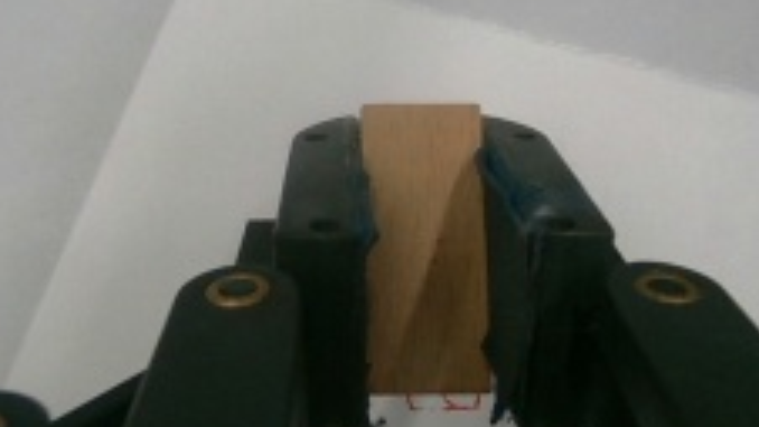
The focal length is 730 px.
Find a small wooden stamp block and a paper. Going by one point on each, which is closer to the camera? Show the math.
Small wooden stamp block: at (424, 243), depth ≈ 10.0 cm
Paper: at (703, 230), depth ≈ 13.3 cm
Depths: 10.0 < 13.3
Closer to the camera: small wooden stamp block
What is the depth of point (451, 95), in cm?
14.1
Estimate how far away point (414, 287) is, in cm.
10.0
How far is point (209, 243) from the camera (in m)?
0.136
